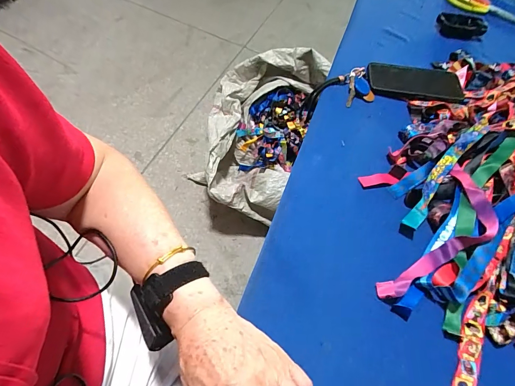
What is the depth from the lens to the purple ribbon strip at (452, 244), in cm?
39.6
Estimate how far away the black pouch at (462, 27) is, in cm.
70.7
